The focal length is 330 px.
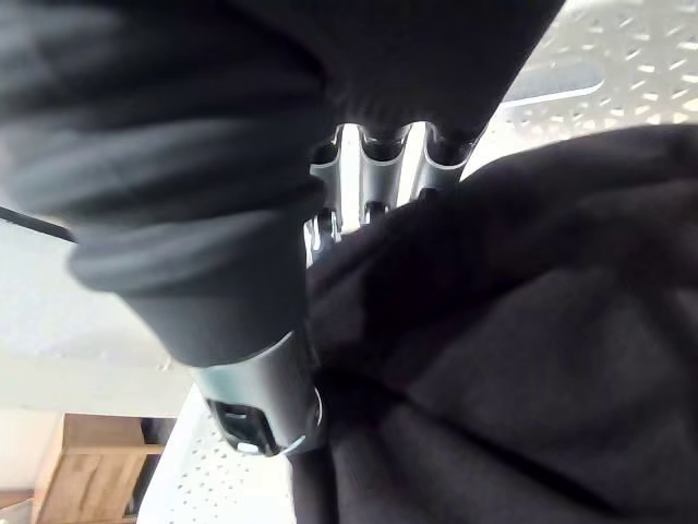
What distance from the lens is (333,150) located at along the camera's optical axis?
10.7 cm

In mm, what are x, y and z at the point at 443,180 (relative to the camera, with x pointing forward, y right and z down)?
(117, 37, -33)

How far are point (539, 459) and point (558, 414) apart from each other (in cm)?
1.3

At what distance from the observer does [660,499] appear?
98mm

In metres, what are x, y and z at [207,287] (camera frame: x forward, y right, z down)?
(0.062, -0.025, 0.002)

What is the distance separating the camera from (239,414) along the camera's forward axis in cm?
8.2

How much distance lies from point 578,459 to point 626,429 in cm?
1.4

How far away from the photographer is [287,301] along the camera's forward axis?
73 millimetres

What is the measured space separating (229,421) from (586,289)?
0.353ft

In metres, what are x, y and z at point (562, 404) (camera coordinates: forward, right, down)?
(0.087, 0.059, 0.034)

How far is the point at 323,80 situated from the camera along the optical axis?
6.0 centimetres

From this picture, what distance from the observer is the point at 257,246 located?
0.204ft

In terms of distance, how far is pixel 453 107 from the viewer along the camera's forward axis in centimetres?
7.5

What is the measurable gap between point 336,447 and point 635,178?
0.425 feet

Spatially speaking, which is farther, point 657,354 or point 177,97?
point 657,354

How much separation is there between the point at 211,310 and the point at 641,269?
0.12 meters

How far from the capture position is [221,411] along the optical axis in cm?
8.2

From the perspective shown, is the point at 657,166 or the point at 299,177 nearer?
the point at 299,177

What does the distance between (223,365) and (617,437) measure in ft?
0.33

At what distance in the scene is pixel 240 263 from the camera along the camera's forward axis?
0.203 feet

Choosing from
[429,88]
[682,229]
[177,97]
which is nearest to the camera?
[177,97]

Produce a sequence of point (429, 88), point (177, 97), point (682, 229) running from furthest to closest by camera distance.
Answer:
1. point (682, 229)
2. point (429, 88)
3. point (177, 97)
